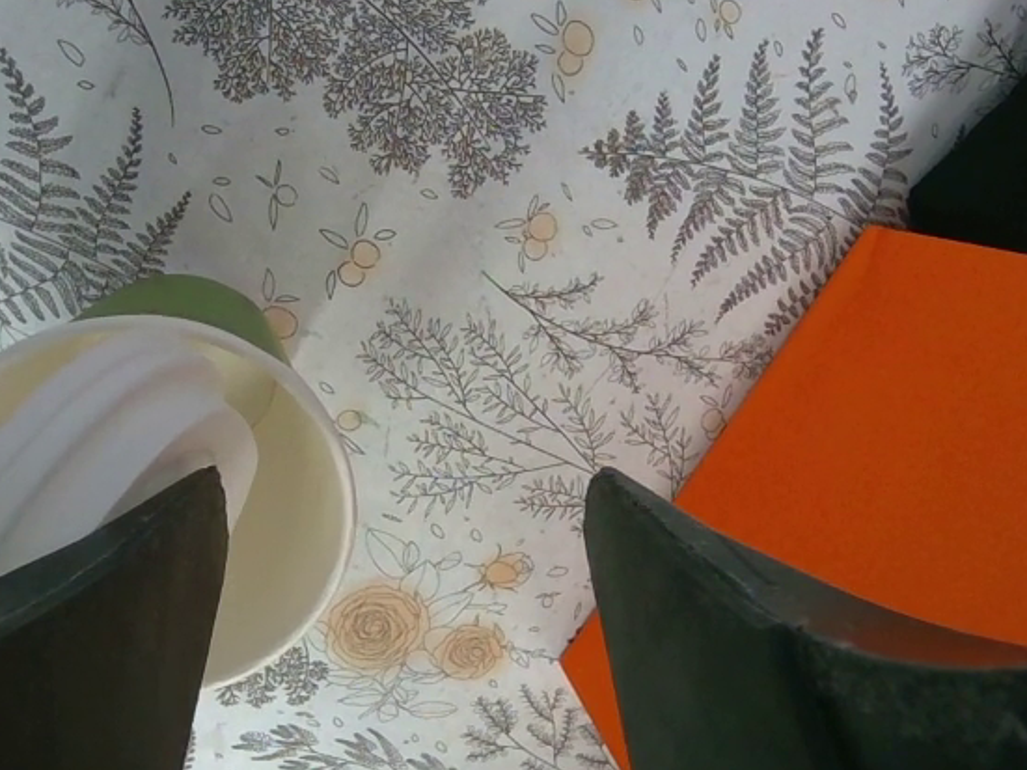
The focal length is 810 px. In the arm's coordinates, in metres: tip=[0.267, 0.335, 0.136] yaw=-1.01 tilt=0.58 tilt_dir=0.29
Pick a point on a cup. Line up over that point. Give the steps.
Cup: at (301, 491)
Spot straight below the gripper: (341, 322)
Gap right in the picture ≈ -0.018 m
Gap up in the picture ≈ -0.014 m
Picture right, in the arm's axes = (cos(yaw), sin(yaw)) = (cos(-1.01), sin(-1.01)) = (0.532, -0.847)
Picture up, in the arm's axes = (-sin(yaw), cos(yaw)) = (0.847, 0.532)
Move = gap right × picture right + gap up × picture up = -0.018 × (0.532, -0.847) + (-0.014) × (0.847, 0.532) = (-0.021, 0.008) m
New position = tip + move = (0.267, 0.335) + (-0.021, 0.008) = (0.246, 0.343) m
Distance to move = √((-0.021)² + 0.008²) = 0.022 m
Lined up to begin with (within 0.02 m)? 0.022 ≥ 0.02, so no
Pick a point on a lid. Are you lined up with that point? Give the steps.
Lid: at (49, 463)
Spot straight below the gripper: (341, 322)
Gap right in the picture ≈ -0.062 m
Gap up in the picture ≈ 0.009 m (as if seen from straight overhead; perspective puts the point's pixel below the landing spot)
Picture right, in the arm's axes = (cos(yaw), sin(yaw)) = (cos(-1.01), sin(-1.01)) = (0.532, -0.847)
Picture up, in the arm's axes = (-sin(yaw), cos(yaw)) = (0.847, 0.532)
Move = gap right × picture right + gap up × picture up = -0.062 × (0.532, -0.847) + 0.009 × (0.847, 0.532) = (-0.025, 0.057) m
New position = tip + move = (0.267, 0.335) + (-0.025, 0.057) = (0.242, 0.392) m
Distance to move = √((-0.025)² + 0.057²) = 0.062 m
Lined up (within 0.02 m)? 0.062 ≥ 0.02, so no
